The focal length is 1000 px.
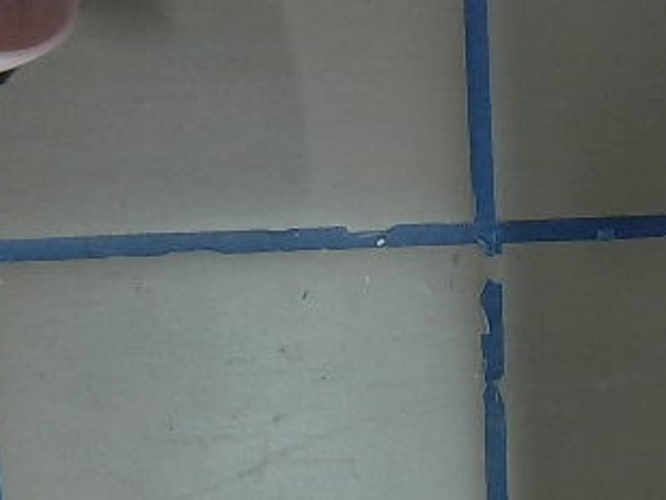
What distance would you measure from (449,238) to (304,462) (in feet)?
0.415

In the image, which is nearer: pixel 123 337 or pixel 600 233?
pixel 600 233

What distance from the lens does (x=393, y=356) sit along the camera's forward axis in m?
0.460

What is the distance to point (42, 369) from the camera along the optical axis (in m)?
0.483

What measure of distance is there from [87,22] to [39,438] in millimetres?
191

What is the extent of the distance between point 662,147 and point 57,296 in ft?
0.924

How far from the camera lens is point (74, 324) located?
47.8 centimetres

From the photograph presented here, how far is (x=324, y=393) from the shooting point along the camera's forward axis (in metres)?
0.466

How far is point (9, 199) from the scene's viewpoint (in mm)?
474

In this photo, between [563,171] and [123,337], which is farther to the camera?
[123,337]

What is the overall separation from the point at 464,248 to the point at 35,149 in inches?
7.67

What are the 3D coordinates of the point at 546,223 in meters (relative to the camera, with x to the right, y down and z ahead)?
(0.095, -0.012, 0.444)

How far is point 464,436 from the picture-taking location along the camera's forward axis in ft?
1.509

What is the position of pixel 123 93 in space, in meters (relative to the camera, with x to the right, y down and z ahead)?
(-0.090, -0.067, 0.462)

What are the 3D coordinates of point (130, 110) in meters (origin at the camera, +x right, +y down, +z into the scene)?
(-0.088, -0.060, 0.462)

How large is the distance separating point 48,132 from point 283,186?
4.15 inches

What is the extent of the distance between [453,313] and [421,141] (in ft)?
0.258

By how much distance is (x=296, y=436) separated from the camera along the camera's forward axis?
47.1 centimetres

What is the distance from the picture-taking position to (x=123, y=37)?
459 millimetres

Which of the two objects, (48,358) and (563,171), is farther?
(48,358)

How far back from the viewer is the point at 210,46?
45.4cm
